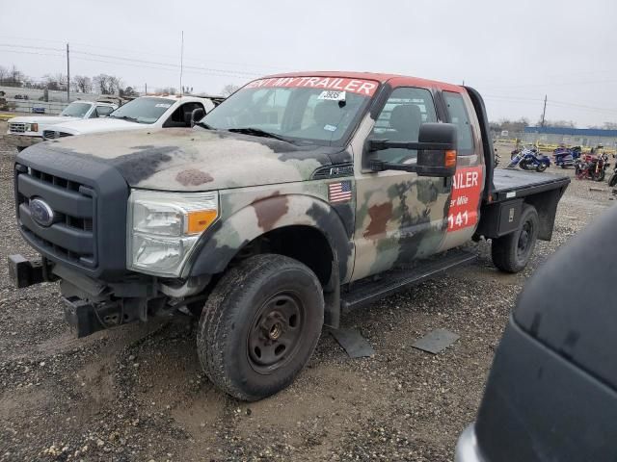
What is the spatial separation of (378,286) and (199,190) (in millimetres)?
1927

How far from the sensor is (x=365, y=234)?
11.9 ft

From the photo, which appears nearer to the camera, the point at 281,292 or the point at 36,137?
the point at 281,292

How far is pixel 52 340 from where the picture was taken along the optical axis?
3.77 meters

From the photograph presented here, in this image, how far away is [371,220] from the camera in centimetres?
366

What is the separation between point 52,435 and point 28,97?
54469 mm

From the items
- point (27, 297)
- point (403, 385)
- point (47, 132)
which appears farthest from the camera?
point (47, 132)

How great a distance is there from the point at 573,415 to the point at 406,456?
5.76ft

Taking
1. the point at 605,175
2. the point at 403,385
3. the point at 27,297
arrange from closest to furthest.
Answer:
the point at 403,385 → the point at 27,297 → the point at 605,175

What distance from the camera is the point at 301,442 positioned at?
2830 millimetres

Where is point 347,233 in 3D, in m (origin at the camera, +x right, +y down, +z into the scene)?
(0.26, 0.02, 3.47)

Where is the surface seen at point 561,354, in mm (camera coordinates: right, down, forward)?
(602, 295, 1225)

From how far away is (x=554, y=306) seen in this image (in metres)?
1.28

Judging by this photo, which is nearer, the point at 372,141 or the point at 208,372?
the point at 208,372

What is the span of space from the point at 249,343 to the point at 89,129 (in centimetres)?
765

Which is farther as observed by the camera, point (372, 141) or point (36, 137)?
point (36, 137)

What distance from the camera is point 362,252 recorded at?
3641mm

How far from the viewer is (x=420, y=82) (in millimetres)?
4254

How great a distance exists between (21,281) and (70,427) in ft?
3.44

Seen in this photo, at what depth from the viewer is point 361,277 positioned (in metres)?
3.79

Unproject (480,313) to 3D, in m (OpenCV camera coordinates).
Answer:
(1.62, 0.78, 4.85)

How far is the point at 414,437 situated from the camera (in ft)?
9.56

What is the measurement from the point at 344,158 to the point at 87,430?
2.21 meters
